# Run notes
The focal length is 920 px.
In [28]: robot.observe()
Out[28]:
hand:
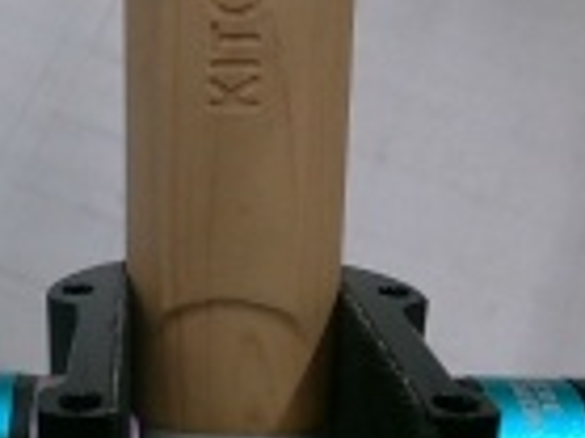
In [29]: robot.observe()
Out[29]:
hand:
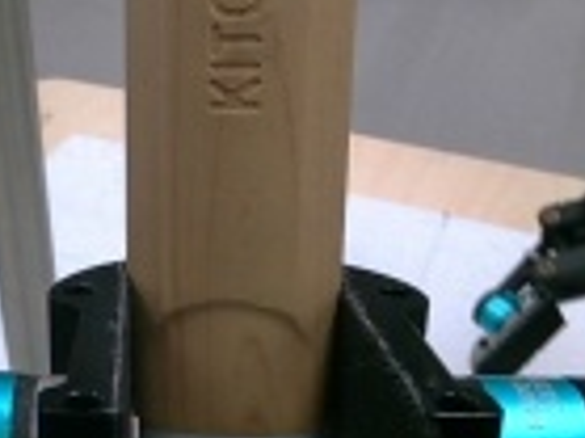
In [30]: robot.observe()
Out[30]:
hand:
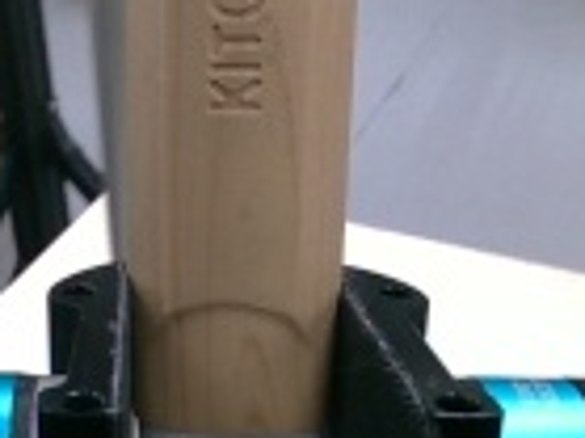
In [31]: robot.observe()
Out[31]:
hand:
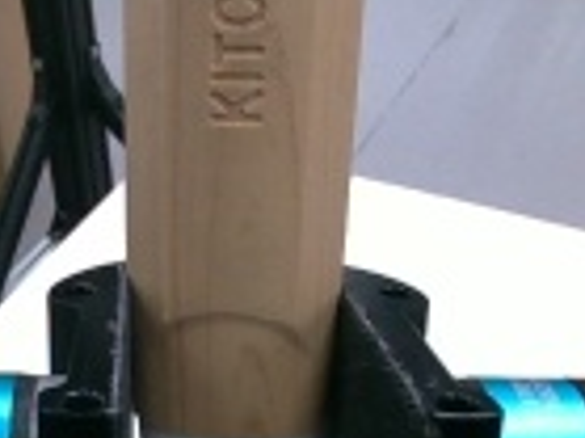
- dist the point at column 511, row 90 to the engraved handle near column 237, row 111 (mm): 2036
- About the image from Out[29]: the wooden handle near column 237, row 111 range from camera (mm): 93
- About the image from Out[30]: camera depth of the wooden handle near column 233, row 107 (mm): 95
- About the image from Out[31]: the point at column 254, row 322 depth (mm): 97
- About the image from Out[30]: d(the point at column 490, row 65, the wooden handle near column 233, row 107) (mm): 2435
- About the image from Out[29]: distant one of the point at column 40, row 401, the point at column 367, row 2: point at column 367, row 2
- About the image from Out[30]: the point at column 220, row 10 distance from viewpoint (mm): 94
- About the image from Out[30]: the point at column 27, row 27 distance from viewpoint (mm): 1352
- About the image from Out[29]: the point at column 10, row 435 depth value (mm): 74
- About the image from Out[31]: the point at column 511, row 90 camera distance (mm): 2060
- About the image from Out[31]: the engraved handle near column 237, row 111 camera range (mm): 93
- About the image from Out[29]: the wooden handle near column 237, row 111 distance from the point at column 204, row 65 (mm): 6
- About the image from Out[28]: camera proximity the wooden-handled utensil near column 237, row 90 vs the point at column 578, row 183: wooden-handled utensil near column 237, row 90
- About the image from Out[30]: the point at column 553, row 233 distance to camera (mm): 1821
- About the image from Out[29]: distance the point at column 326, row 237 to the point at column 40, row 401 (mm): 37
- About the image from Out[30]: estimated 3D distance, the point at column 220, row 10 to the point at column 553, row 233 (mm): 1795
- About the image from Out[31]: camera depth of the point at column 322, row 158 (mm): 95
